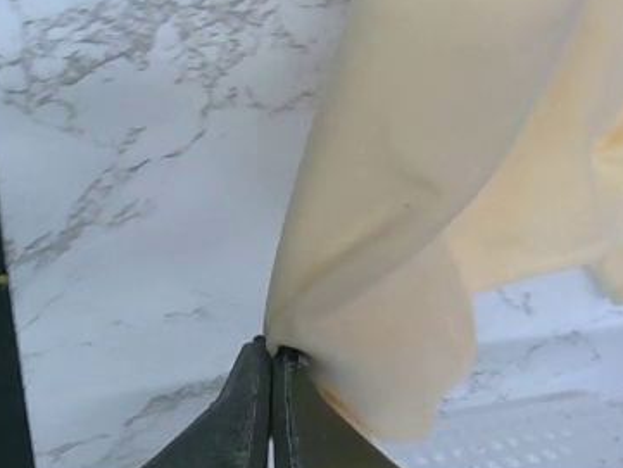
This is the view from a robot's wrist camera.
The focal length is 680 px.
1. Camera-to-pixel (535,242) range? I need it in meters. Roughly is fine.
0.29 m
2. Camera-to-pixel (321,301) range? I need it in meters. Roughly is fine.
0.15 m
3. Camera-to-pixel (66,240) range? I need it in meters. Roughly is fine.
0.24 m
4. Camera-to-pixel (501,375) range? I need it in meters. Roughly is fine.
0.36 m
